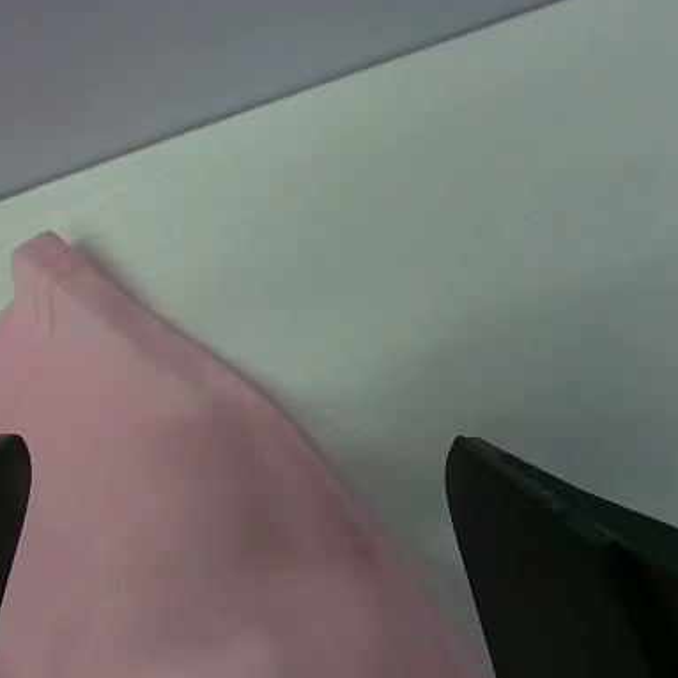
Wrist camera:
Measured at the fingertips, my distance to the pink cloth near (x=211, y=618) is 74 mm.
